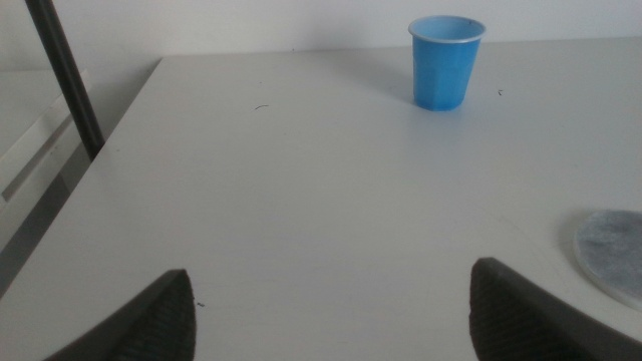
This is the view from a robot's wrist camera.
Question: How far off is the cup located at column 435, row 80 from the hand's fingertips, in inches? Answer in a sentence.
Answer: The cup located at column 435, row 80 is located 14.5 in from the end effector's fingertips.

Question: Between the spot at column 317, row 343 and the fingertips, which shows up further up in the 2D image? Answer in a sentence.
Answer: In the 2D image, the fingertips appear further up.

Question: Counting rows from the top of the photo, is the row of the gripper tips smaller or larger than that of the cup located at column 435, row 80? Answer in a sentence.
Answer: The row number is larger for the gripper tips.

